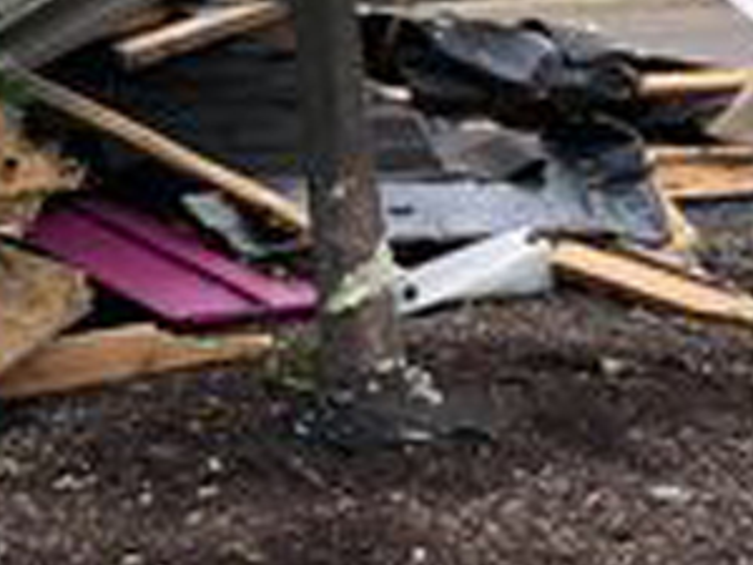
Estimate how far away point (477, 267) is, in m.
7.348
